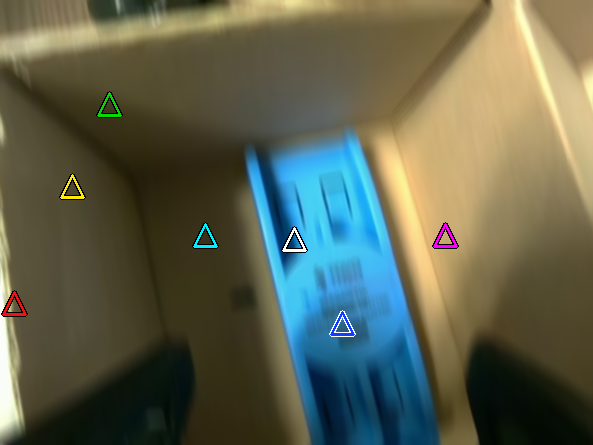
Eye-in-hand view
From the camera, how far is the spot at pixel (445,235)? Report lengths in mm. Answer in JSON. {"estimate_mm": 173}
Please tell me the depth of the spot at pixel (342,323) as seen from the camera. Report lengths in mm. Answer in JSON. {"estimate_mm": 159}
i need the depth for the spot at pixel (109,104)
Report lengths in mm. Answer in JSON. {"estimate_mm": 120}
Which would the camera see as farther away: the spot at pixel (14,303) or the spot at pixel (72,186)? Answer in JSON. {"estimate": "spot at pixel (72,186)"}
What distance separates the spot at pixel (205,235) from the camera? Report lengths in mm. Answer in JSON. {"estimate_mm": 187}
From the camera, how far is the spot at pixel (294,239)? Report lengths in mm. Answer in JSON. {"estimate_mm": 178}
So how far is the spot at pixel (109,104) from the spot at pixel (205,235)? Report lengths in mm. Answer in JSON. {"estimate_mm": 79}
